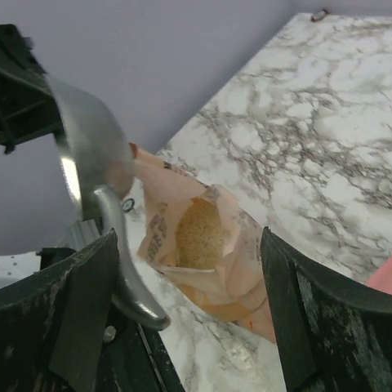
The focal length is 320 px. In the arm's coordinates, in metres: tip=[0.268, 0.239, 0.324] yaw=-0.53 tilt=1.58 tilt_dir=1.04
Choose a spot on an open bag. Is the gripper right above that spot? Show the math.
Open bag: at (225, 261)
Where the gripper would land: (343, 372)
Offset right in the image ~ -0.052 m
Offset up in the image ~ 0.071 m
Image right, in the arm's axes = (cos(yaw), sin(yaw)) = (cos(-0.53), sin(-0.53)) = (0.863, -0.506)
Image up, in the arm's axes = (-sin(yaw), cos(yaw)) = (0.506, 0.863)
Move = offset right * image right + offset up * image up = -0.052 * (0.863, -0.506) + 0.071 * (0.506, 0.863) = (-0.009, 0.088) m
New position = tip + move = (0.268, 0.239) + (-0.009, 0.088) = (0.259, 0.327) m
Distance to move = sqrt((-0.009)**2 + 0.088**2) = 0.088 m
Lined up (within 0.02 m)? 0.088 >= 0.02, so no
